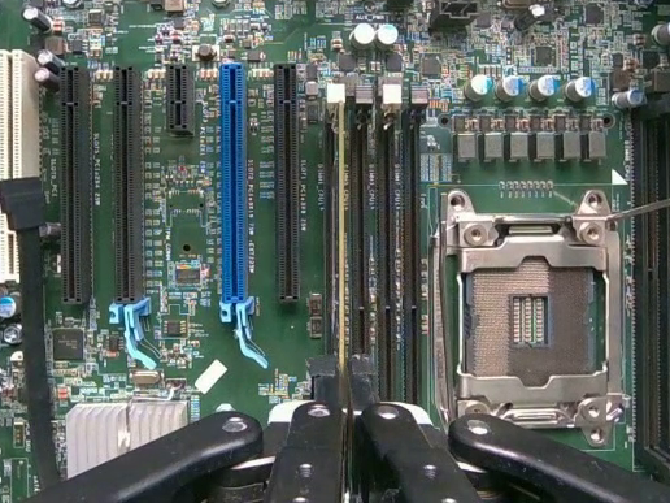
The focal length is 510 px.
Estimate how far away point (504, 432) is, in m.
0.097
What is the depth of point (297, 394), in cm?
20.3
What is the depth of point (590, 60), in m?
0.207
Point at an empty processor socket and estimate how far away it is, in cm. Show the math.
Pixel: (533, 315)
Endpoints: (455, 317), (621, 317)
Size in pixels = 621 - 455 = 166 px
Actual size ≈ 6.8 cm
Distance from the camera = focal length * actual size / size in pixels = 510 * 6.8 / 166 = 20.9 cm
